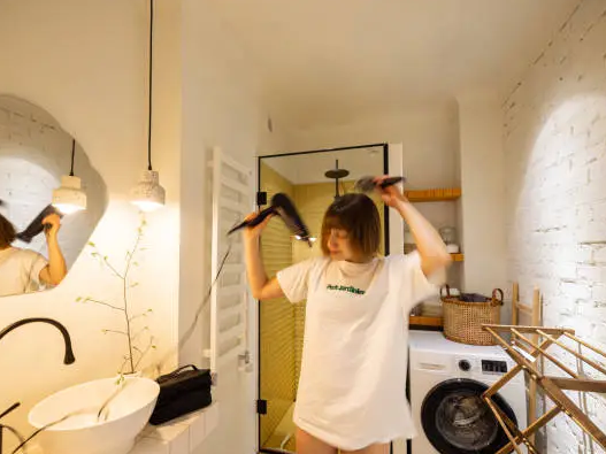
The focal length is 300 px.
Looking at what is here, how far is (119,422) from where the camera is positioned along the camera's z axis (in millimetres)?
753

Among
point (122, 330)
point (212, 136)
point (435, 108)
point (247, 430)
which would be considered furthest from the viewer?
point (435, 108)

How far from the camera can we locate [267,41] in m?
1.77

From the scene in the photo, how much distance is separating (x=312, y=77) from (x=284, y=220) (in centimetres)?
140

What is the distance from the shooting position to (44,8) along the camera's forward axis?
100 cm

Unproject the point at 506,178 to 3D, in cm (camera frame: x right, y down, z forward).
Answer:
(149, -35, 230)

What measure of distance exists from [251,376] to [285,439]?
22.7 inches

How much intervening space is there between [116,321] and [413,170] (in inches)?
97.5

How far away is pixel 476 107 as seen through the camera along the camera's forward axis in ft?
7.91

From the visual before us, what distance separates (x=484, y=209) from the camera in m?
2.37

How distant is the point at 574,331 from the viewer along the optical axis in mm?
1456

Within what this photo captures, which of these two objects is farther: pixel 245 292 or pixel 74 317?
pixel 245 292

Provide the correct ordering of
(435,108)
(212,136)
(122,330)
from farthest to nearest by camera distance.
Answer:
1. (435,108)
2. (212,136)
3. (122,330)

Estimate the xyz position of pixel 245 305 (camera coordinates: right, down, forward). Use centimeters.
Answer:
(-34, 45, 175)

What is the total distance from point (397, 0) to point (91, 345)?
6.58 feet

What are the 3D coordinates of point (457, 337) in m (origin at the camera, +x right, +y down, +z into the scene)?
(1.02, 0.74, 2.07)

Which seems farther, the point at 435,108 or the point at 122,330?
the point at 435,108

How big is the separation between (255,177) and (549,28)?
185 cm

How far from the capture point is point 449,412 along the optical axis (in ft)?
6.01

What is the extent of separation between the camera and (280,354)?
2.24m

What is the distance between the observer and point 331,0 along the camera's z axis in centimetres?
148

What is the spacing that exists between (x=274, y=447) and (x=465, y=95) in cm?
293

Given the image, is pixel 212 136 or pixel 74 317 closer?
pixel 74 317
